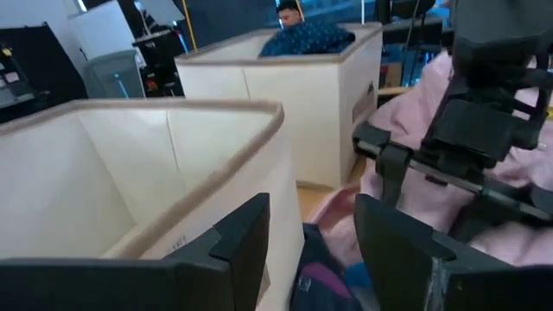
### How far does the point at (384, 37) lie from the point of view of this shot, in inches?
40.4

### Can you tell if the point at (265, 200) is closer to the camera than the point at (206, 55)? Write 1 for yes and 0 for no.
1

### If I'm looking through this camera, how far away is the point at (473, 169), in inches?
9.5

